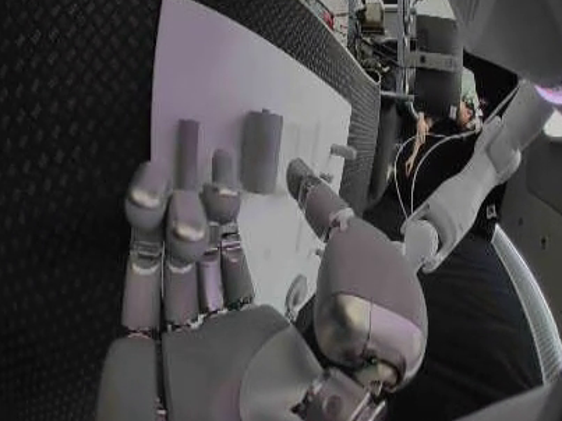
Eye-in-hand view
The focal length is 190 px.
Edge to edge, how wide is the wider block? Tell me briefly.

The breadth of the wider block is about 3.6 centimetres.

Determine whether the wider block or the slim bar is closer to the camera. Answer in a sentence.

Between the wider block and the slim bar, the one more in the foreground is the slim bar.

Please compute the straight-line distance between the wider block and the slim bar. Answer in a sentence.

The real-world distance between the wider block and the slim bar is approximately 6.7 centimetres.

